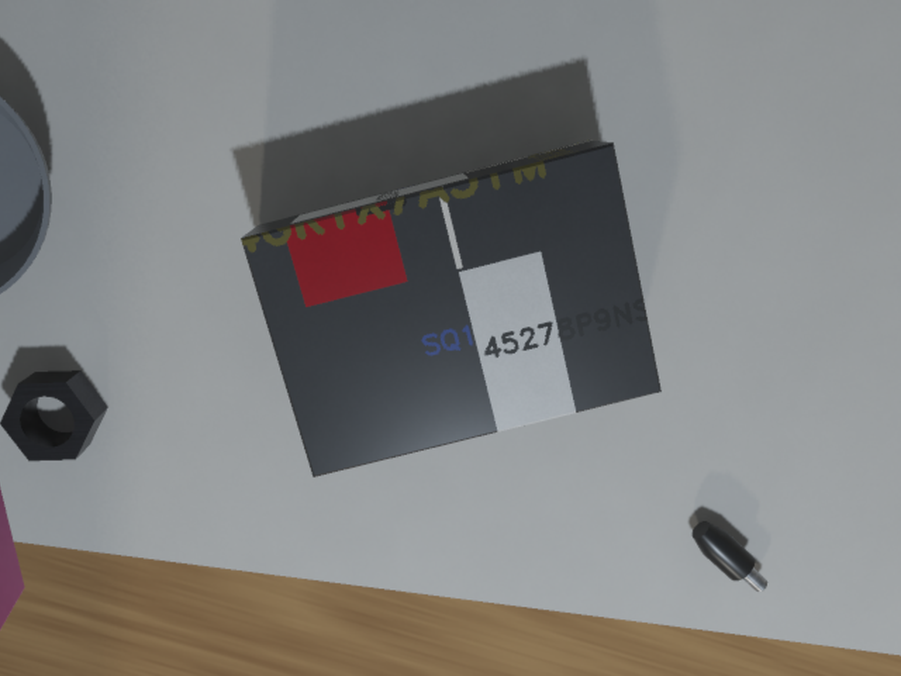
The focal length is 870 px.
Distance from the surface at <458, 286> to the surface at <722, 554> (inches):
5.3 in
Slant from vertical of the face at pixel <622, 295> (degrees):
90°
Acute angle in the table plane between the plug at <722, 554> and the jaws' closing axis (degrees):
43°
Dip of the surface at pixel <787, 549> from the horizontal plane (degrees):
0°
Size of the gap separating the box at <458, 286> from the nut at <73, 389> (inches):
2.6 in
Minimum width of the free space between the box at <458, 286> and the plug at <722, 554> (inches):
2.4 in
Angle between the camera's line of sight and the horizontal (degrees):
76°
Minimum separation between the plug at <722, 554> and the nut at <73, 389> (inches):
7.9 in
